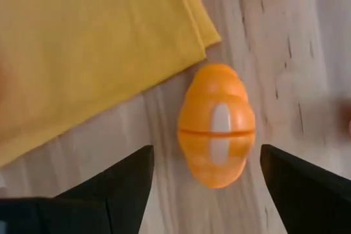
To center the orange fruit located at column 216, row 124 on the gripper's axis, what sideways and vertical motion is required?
right: 3 mm, up: 16 mm
